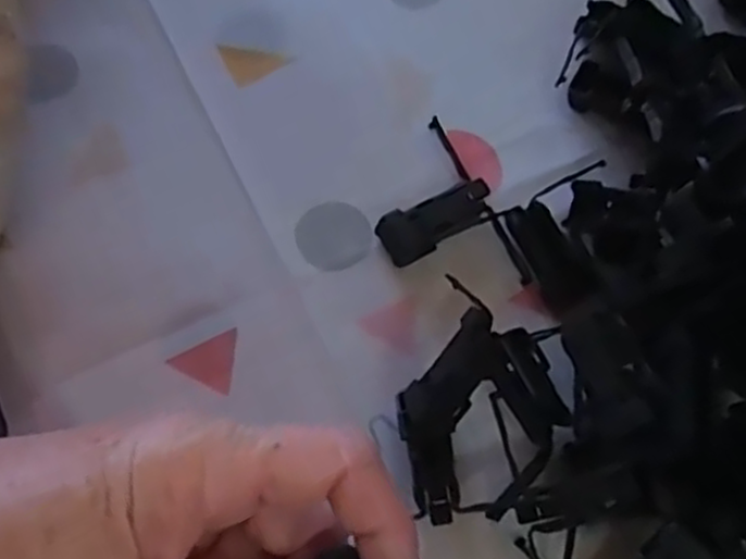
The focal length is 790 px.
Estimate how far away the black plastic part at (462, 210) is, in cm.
33.4
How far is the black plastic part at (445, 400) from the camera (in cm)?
29.3
